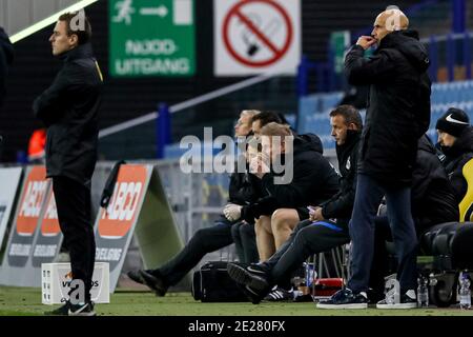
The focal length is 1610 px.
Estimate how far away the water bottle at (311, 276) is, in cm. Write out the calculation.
Edge pixels: (309, 263), (311, 287)
True size ~ 18.6 cm
Size in pixels = sqrt((311 - 309)**2 + (287 - 263)**2) = 24 px
Depth = focal length * true size / size in pixels = 1610 * 18.6 / 24 = 1247.8 cm
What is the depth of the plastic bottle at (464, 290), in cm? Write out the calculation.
Edge pixels: (464, 271), (464, 309)
True size ~ 25.0 cm
Size in pixels = 309 - 271 = 38 px
Depth = focal length * true size / size in pixels = 1610 * 25.0 / 38 = 1059.2 cm
